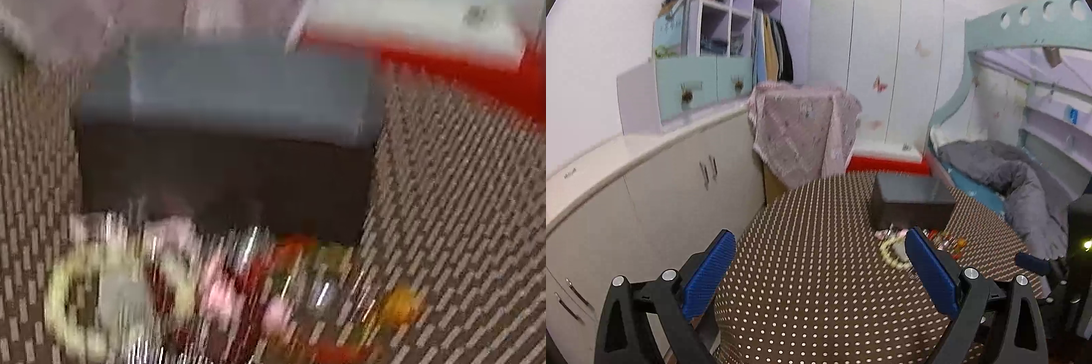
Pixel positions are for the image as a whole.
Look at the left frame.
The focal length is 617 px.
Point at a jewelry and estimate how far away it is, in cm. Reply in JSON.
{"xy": [218, 308], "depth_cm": 25.9}
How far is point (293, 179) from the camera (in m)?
0.272
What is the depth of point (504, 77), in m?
1.357
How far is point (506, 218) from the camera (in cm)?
31.8
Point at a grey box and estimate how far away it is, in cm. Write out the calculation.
Location: (229, 149)
Opposite edges: (72, 118), (377, 146)
Size in the image = sqrt((377 - 72)^2 + (146 - 118)^2) = 306 px
True size ≈ 13.6 cm
Distance = focal length * true size / size in the image = 617 * 13.6 / 306 = 27.4 cm
